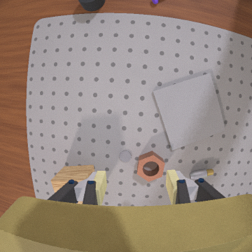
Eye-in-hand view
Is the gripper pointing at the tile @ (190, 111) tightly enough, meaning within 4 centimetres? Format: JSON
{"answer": false}
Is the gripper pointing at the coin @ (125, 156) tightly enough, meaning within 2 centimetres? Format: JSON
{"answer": false}
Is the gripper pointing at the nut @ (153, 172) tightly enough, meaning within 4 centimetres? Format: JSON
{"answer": false}
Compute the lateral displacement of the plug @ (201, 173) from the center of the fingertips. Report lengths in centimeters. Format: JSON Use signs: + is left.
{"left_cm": -10.6}
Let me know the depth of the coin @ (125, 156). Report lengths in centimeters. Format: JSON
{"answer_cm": 26.0}
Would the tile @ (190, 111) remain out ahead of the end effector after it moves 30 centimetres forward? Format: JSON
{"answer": false}
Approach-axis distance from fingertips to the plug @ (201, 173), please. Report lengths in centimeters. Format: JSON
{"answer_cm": 10.6}
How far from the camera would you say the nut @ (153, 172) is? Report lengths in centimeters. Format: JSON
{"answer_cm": 25.6}
